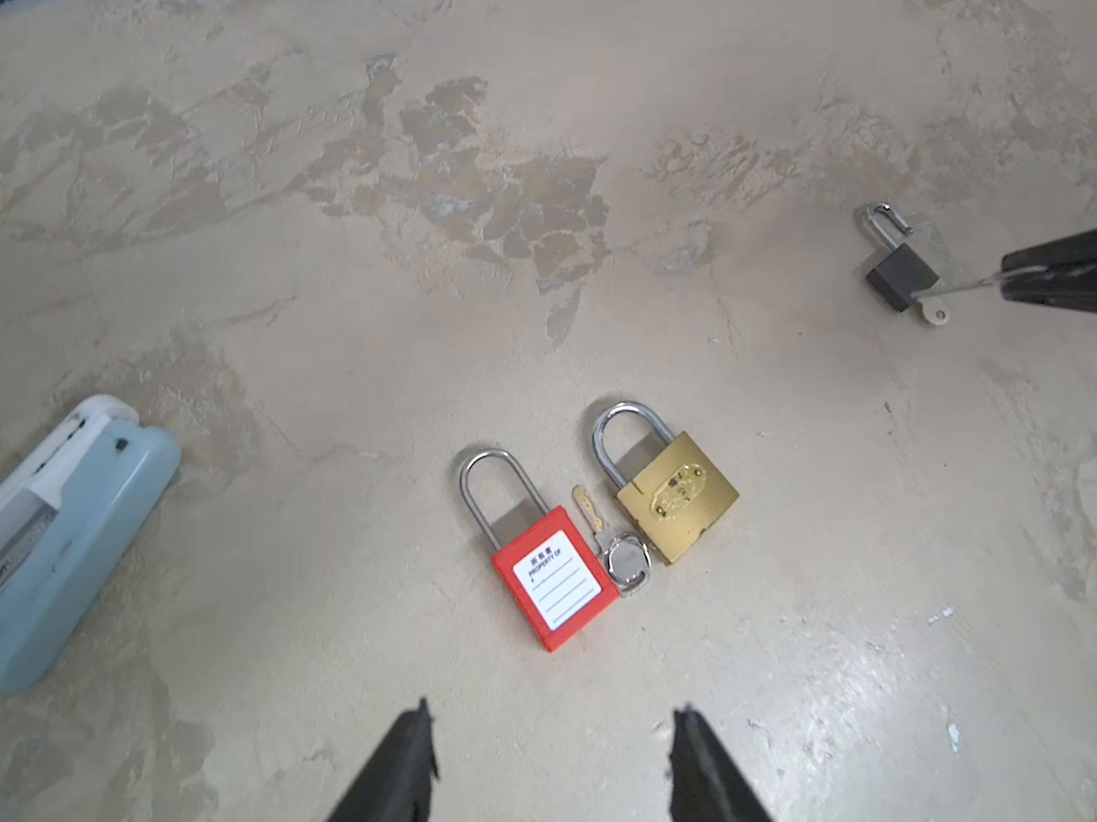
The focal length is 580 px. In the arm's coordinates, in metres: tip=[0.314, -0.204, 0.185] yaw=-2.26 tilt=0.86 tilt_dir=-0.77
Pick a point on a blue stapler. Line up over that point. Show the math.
Blue stapler: at (3, 590)
Where the gripper would land: (510, 698)
Error right in the picture ≈ -0.190 m
Error up in the picture ≈ 0.038 m
Picture right, in the arm's axes = (cos(yaw), sin(yaw)) = (cos(-2.26), sin(-2.26)) = (-0.636, -0.772)
Picture up, in the arm's axes = (-sin(yaw), cos(yaw)) = (0.772, -0.636)
Move = error right × picture right + error up × picture up = -0.190 × (-0.636, -0.772) + 0.038 × (0.772, -0.636) = (0.150, 0.123) m
New position = tip + move = (0.314, -0.204) + (0.150, 0.123) = (0.464, -0.081) m
Distance to move = √(0.150² + 0.123²) = 0.194 m
Lined up before moving (within 0.02 m)? 0.194 ≥ 0.02, so no
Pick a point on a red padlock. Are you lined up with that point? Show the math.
Red padlock: at (552, 572)
Where the gripper would land: (510, 698)
Error right in the picture ≈ 0.017 m
Error up in the picture ≈ 0.047 m
Picture right, in the arm's axes = (cos(yaw), sin(yaw)) = (cos(-2.26), sin(-2.26)) = (-0.636, -0.772)
Picture up, in the arm's axes = (-sin(yaw), cos(yaw)) = (0.772, -0.636)
Move = error right × picture right + error up × picture up = 0.017 × (-0.636, -0.772) + 0.047 × (0.772, -0.636) = (0.025, -0.043) m
New position = tip + move = (0.314, -0.204) + (0.025, -0.043) = (0.339, -0.247) m
Distance to move = √(0.025² + (-0.043)²) = 0.050 m
Lined up (within 0.02 m)? 0.050 ≥ 0.02, so no
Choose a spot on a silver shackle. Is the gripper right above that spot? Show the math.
Silver shackle: at (627, 406)
Where the gripper would land: (510, 698)
Error right in the picture ≈ 0.056 m
Error up in the picture ≈ 0.125 m
Picture right, in the arm's axes = (cos(yaw), sin(yaw)) = (cos(-2.26), sin(-2.26)) = (-0.636, -0.772)
Picture up, in the arm's axes = (-sin(yaw), cos(yaw)) = (0.772, -0.636)
Move = error right × picture right + error up × picture up = 0.056 × (-0.636, -0.772) + 0.125 × (0.772, -0.636) = (0.061, -0.123) m
New position = tip + move = (0.314, -0.204) + (0.061, -0.123) = (0.375, -0.327) m
Distance to move = √(0.061² + (-0.123)²) = 0.137 m
Lined up (within 0.02 m)? 0.137 ≥ 0.02, so no
